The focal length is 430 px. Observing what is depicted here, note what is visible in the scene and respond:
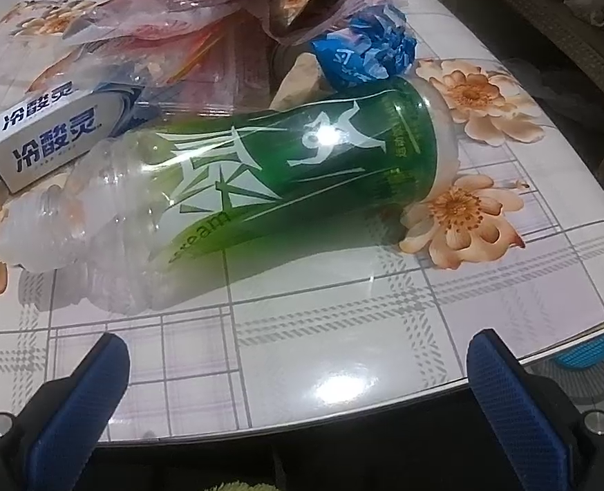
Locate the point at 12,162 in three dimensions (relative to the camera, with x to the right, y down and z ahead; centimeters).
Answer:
(-18.8, -5.1, 22.5)

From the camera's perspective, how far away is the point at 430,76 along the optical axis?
1.057 ft

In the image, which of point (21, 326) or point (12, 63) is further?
point (12, 63)

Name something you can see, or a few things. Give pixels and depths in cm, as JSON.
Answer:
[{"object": "flowered table", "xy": [332, 334], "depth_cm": 19.7}, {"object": "white toothpaste box", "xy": [49, 140], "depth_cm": 23.6}, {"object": "green label", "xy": [270, 181], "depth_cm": 18.0}, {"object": "crumpled blue wrapper", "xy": [367, 46], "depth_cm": 20.5}]

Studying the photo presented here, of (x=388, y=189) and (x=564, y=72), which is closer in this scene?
(x=388, y=189)

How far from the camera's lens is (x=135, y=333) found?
0.194 meters

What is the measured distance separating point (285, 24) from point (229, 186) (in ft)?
0.386

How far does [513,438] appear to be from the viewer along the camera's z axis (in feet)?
0.257

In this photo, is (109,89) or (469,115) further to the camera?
(469,115)

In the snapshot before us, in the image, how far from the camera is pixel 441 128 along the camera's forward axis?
0.191 m

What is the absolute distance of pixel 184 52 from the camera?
20.3cm

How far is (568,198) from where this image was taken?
24.4 cm

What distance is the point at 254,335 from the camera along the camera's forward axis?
0.642 ft

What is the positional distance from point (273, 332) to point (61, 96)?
200 mm

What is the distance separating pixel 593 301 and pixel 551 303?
3.0 centimetres

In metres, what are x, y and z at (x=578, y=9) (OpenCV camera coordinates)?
(0.622, -0.515, 0.688)

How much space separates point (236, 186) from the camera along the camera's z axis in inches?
6.97

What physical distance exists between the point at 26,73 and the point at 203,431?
37.9 cm
